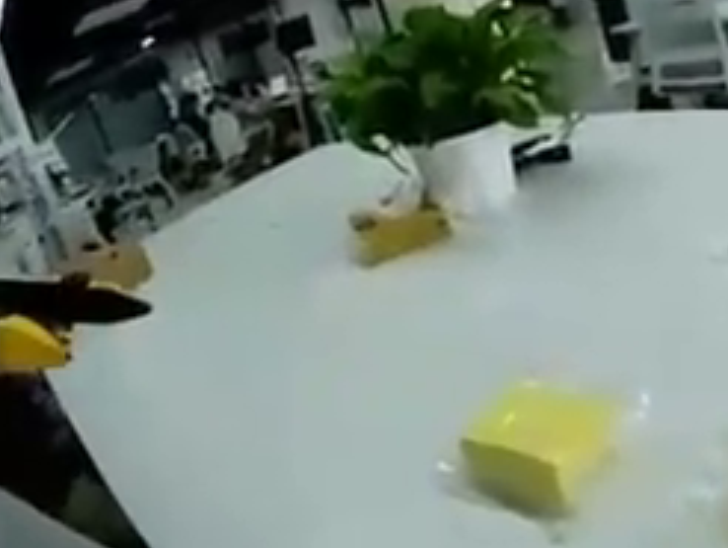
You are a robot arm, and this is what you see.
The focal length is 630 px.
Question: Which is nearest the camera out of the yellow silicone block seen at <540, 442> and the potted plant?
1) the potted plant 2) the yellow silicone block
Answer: 2

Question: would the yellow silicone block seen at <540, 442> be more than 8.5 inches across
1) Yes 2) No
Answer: 2

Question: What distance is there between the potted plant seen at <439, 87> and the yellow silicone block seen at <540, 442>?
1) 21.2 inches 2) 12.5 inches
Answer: 1

